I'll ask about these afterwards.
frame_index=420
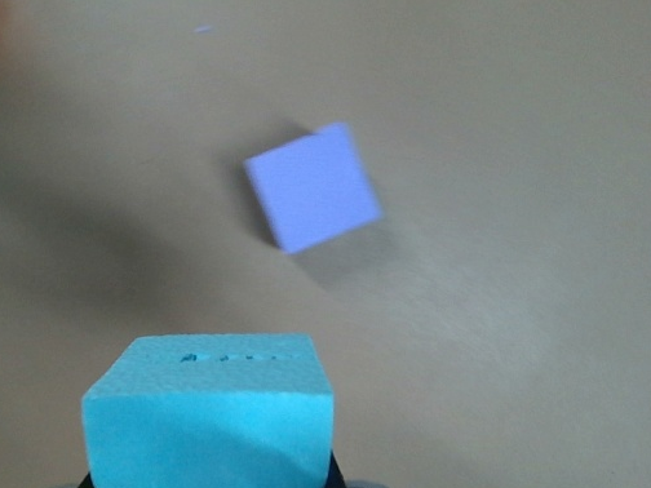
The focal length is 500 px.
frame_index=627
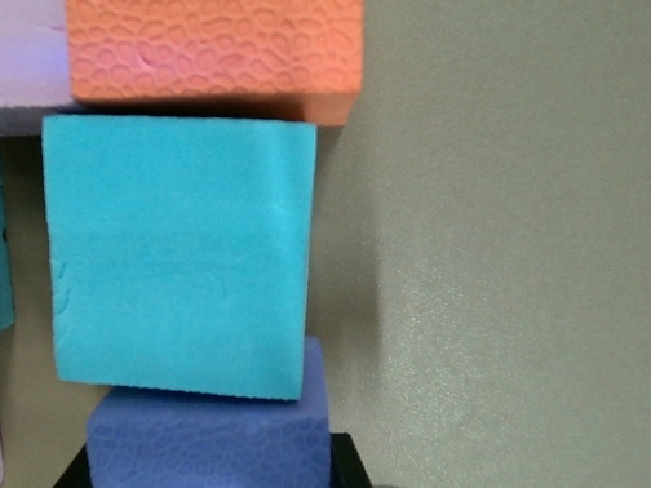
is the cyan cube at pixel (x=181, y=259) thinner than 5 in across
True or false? true
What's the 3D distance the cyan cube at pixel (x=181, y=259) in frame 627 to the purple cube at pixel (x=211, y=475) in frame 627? approx 2.2 in
